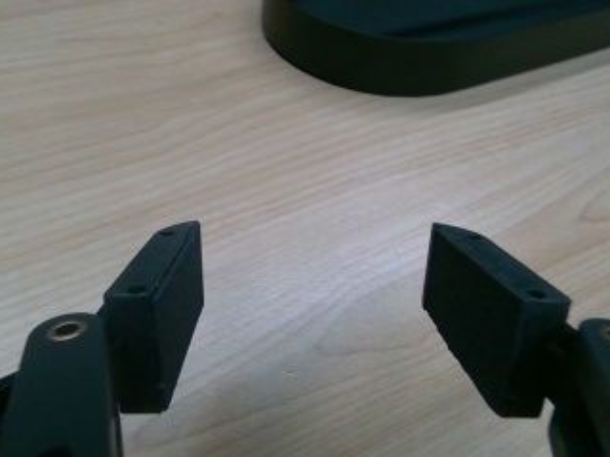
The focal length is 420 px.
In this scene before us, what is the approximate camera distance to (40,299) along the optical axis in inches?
5.22

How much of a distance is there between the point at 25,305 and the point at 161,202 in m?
0.060

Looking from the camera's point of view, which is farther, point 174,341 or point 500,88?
point 500,88

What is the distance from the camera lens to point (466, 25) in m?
0.276

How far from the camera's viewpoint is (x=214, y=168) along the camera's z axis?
17.8 cm

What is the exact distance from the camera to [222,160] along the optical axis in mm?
181

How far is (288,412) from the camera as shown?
12.1 centimetres

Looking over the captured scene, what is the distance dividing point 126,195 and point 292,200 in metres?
0.068

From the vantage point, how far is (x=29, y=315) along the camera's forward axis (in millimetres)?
129

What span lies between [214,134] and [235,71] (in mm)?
53

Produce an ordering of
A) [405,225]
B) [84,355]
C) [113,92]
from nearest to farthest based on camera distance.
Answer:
[84,355], [405,225], [113,92]

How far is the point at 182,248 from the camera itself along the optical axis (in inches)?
3.43

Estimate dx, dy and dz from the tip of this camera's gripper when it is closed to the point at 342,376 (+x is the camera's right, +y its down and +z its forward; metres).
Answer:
(0.010, 0.038, 0.015)

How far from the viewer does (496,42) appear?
22.0cm

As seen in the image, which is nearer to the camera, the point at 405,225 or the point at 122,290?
the point at 122,290

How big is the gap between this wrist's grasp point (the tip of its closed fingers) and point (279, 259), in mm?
41

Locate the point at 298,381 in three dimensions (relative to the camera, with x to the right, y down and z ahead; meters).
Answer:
(-0.002, 0.047, 0.127)

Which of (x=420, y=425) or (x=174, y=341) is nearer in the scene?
(x=174, y=341)

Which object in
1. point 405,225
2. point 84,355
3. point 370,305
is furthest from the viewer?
point 405,225

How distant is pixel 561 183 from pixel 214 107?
0.165m

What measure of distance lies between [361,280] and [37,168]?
14.2 cm

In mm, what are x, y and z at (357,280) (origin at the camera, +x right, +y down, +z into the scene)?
(19, 19, 151)

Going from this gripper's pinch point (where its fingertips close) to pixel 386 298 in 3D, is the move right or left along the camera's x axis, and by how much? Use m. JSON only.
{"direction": "right", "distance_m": 0.027}

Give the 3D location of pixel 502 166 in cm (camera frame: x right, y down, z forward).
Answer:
(9.0, -2.8, 19.7)

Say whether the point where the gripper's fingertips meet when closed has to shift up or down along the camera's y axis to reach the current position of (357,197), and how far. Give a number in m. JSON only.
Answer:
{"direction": "up", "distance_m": 0.021}

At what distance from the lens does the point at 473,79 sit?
0.753ft

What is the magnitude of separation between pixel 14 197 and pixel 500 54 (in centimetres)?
24.4
